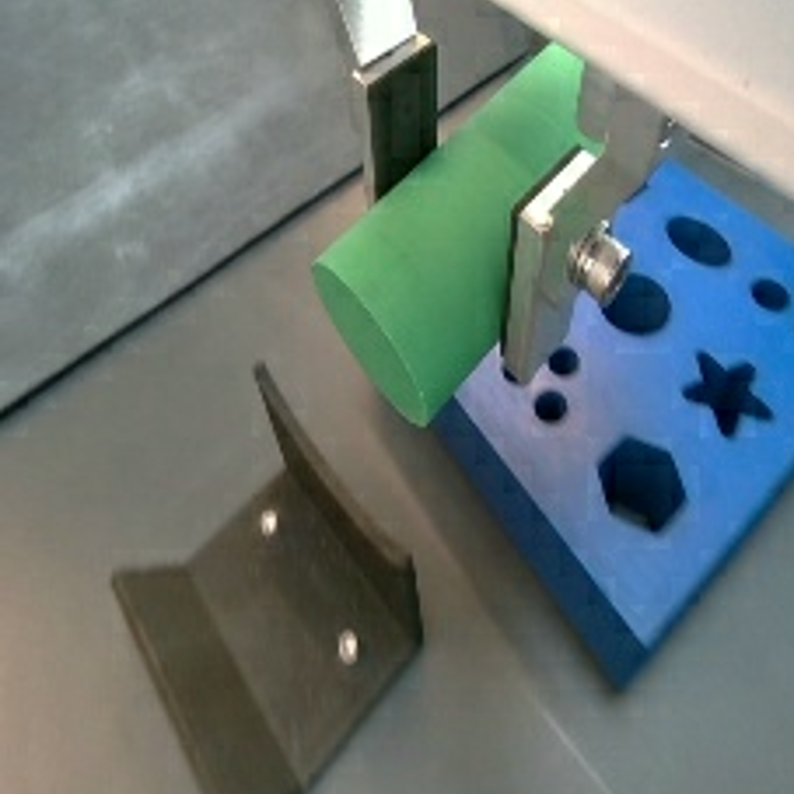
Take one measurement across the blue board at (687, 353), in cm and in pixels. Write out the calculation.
Actual size ≈ 23.2 cm
Endpoints: (526, 559), (779, 237)
Size in pixels = √((779 − 526)² + (559 − 237)²) = 410 px
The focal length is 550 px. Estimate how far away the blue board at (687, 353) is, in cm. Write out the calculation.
Depth = focal length × actual size / size in pixels = 550 × 23.2 / 410 = 31.1 cm
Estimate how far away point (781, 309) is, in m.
0.333
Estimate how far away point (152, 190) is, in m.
0.419
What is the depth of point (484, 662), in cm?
28.0
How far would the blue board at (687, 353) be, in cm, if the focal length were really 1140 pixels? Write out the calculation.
Depth = focal length × actual size / size in pixels = 1140 × 23.2 / 410 = 64.5 cm
